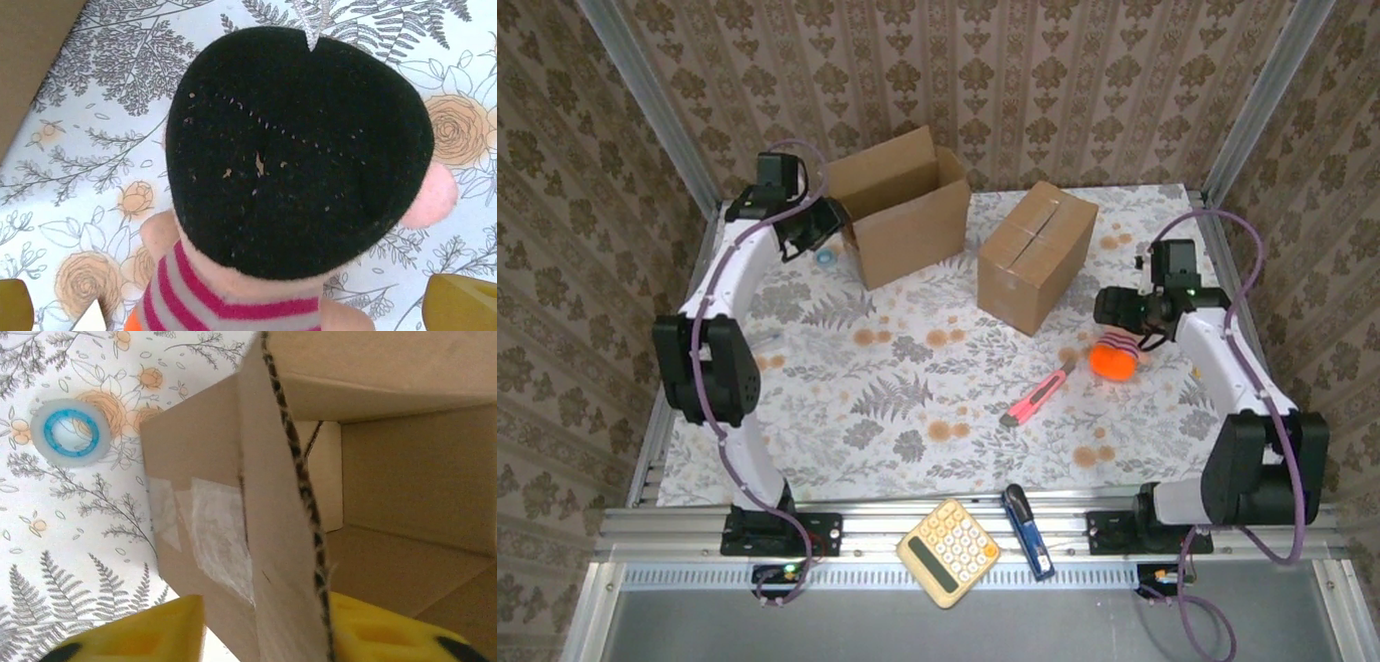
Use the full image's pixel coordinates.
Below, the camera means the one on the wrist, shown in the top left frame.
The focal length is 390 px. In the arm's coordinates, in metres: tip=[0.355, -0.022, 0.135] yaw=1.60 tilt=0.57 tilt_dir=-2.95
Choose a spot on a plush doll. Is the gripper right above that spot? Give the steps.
Plush doll: at (296, 158)
Spot straight below the gripper: (239, 265)
Offset right in the picture ≈ 0.019 m
Offset up in the picture ≈ 0.035 m
Picture right, in the arm's axes = (cos(yaw), sin(yaw)) = (cos(1.60), sin(1.60)) = (-0.029, 1.000)
Picture up, in the arm's axes = (-sin(yaw), cos(yaw)) = (-1.000, -0.029)
Move = offset right * picture right + offset up * picture up = 0.019 * (-0.029, 1.000) + 0.035 * (-1.000, -0.029) = (-0.036, 0.018) m
Goal = tip + move = (0.355, -0.022) + (-0.036, 0.018) = (0.319, -0.004) m
Distance to move = sqrt((-0.036)^2 + 0.018^2) = 0.040 m
Lined up (within 0.02 m)? 0.040 >= 0.02, so no
